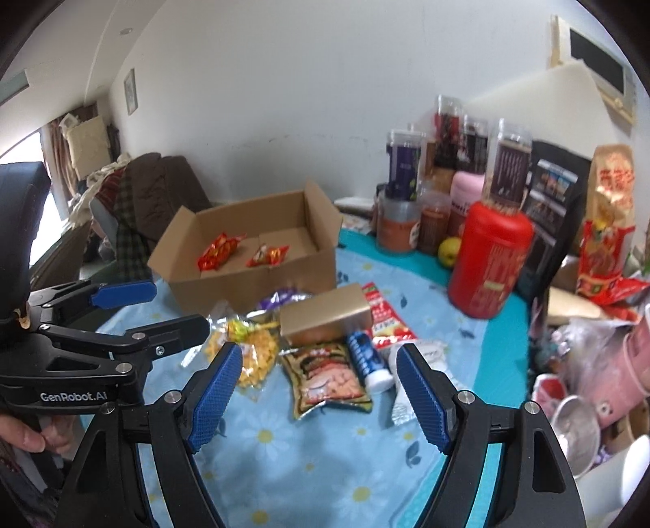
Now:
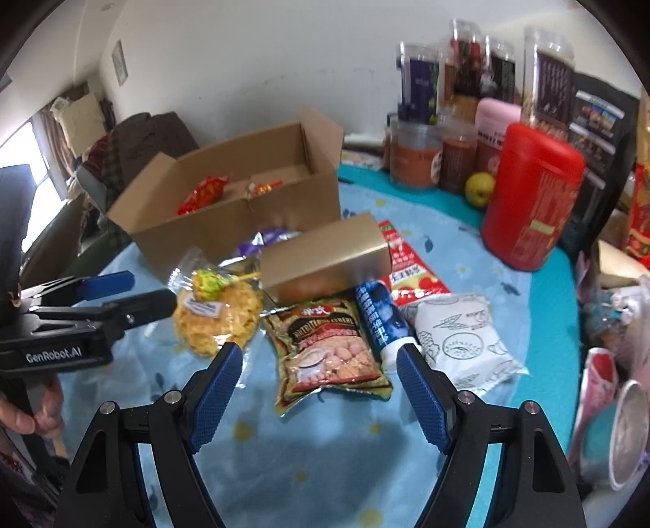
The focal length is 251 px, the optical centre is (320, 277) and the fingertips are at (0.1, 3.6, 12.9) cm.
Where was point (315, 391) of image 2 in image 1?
[320, 404]
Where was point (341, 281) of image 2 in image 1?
[336, 332]
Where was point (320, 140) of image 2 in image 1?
[321, 216]
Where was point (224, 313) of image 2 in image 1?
[251, 352]
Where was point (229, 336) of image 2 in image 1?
[255, 368]
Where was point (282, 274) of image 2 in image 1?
[295, 326]
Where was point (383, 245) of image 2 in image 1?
[367, 308]
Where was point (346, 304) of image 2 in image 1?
[340, 347]
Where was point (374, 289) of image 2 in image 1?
[360, 337]
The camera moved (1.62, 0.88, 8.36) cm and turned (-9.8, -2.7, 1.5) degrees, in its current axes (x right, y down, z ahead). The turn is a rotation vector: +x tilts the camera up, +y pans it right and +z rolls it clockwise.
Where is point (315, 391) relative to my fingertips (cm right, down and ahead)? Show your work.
Match in image 1: (320, 404)
Lens distortion: too large to triangulate
Depth ~ 14.1 cm
Right of the camera ~ -0.3 cm
Down from the camera ~ 6.9 cm
From the fingertips = (right, down, depth) - fingertips = (-0.3, 6.9, 14.1) - (0.1, 3.6, 12.9) = (-0.4, 3.3, 1.2) cm
Would closing now pinch that exact spot? no
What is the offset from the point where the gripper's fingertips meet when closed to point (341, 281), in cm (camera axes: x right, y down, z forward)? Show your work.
Match in image 1: (336, 332)
Lens distortion: small
With the camera's turn undone = (336, 332) rotated by (9.8, 2.7, -1.5) degrees = (348, 288)
Disparity in x = 348 - 341 = 7 px, too small to triangulate
Depth ~ 18.8 cm
Right of the camera = (x - centre x) * depth / focal length = (341 - 320) * 18.8 / 251 = 1.6 cm
Down from the camera = (y - centre y) * depth / focal length = (281 - 277) * 18.8 / 251 = 0.3 cm
From the fingertips = (right, down, depth) - fingertips = (1.6, 0.3, 18.8) - (0.1, 3.6, 12.9) = (1.5, -3.3, 5.9) cm
Would closing now pinch that exact spot? no
